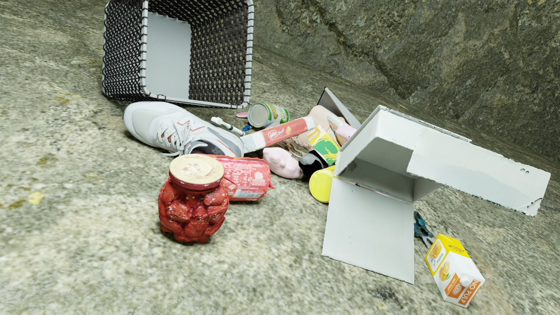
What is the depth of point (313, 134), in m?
0.964
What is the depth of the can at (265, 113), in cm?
109.2
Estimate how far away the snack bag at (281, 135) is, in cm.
91.0
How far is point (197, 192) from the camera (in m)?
0.495
